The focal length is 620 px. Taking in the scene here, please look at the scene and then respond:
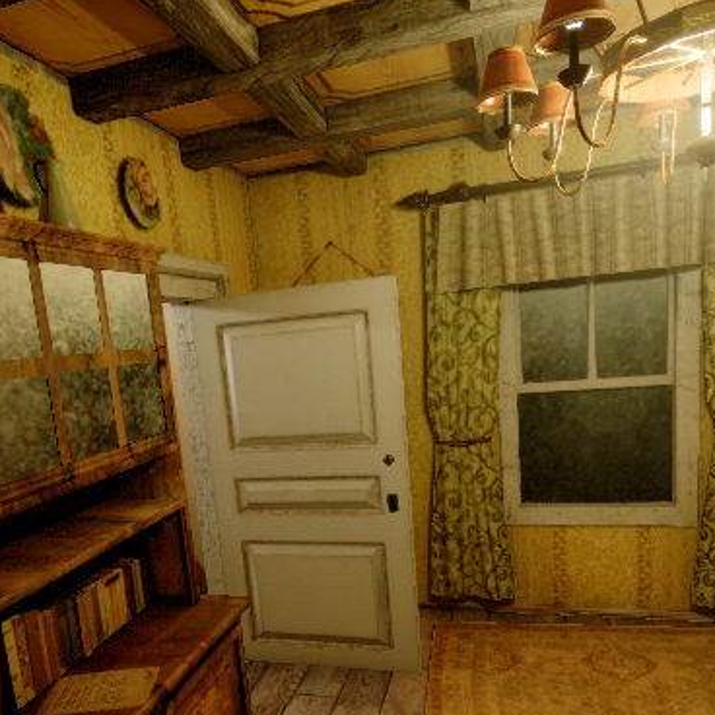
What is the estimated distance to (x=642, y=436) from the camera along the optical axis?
3.80 metres

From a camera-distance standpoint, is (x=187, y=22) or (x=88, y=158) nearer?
(x=187, y=22)

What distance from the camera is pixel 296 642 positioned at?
11.0 feet

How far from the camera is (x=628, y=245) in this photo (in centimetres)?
355

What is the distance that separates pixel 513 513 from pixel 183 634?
8.29 ft

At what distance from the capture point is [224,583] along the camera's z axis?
342 centimetres

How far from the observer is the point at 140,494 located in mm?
2125

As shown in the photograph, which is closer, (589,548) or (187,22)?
(187,22)

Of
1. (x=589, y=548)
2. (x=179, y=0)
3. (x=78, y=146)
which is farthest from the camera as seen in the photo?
(x=589, y=548)

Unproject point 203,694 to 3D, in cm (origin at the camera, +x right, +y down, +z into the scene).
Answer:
(-49, 107, 181)

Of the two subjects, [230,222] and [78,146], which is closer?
[78,146]

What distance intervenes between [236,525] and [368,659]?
1.05m

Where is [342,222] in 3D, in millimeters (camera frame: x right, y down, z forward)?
(-109, -809, 4044)

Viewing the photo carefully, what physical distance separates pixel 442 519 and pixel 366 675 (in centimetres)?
107

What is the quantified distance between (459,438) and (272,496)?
4.09 ft

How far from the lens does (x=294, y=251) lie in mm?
4123

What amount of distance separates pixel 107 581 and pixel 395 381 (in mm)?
1702

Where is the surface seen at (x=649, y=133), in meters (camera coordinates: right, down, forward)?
(1.53, -1.15, 3.65)

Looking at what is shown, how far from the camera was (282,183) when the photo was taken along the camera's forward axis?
4117mm

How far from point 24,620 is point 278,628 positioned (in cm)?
205

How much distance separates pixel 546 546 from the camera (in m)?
3.85

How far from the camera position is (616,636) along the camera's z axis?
138 inches

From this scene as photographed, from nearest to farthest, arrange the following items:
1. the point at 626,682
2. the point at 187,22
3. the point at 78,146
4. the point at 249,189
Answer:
the point at 187,22, the point at 78,146, the point at 626,682, the point at 249,189
